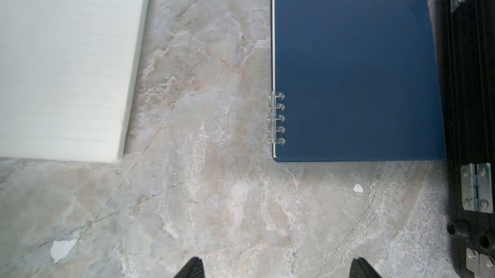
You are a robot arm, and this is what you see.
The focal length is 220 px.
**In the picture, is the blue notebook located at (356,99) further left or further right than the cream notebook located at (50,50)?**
right

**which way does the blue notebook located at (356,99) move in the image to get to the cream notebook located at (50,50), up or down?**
up

